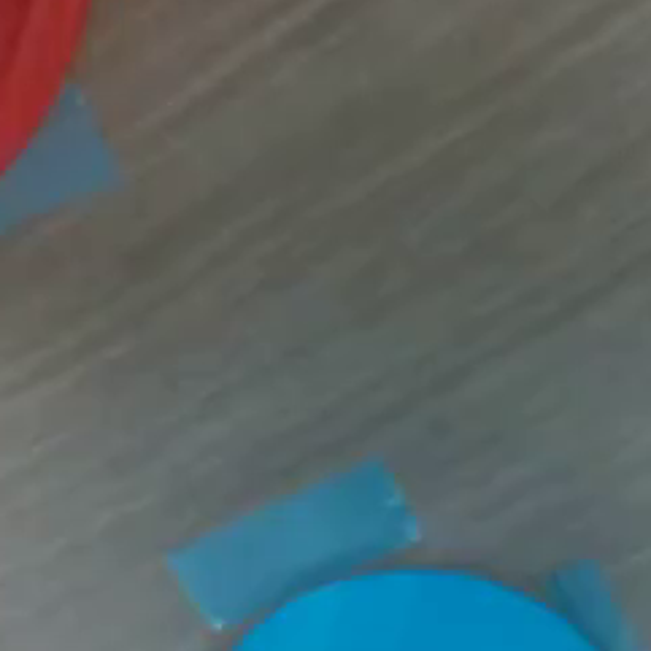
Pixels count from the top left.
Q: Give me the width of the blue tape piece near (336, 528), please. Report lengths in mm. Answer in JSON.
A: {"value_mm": 17}
